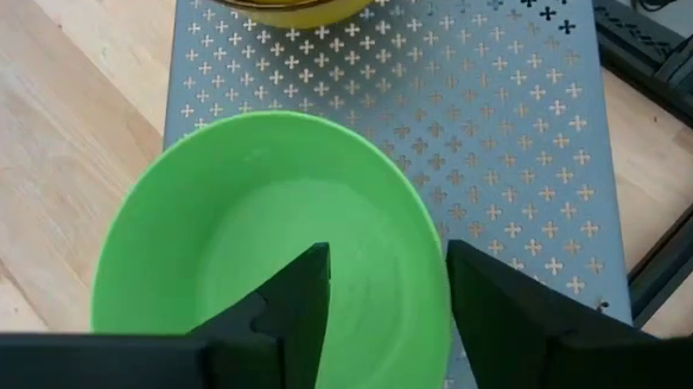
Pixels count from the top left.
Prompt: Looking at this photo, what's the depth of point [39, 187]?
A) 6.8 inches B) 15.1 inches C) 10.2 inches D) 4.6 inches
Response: B) 15.1 inches

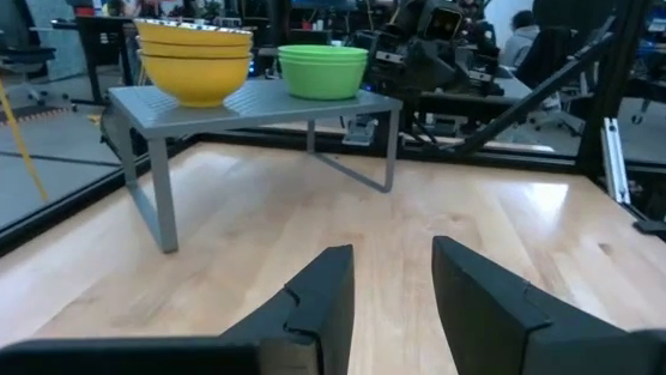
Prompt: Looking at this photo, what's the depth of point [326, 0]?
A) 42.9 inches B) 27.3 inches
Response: A) 42.9 inches

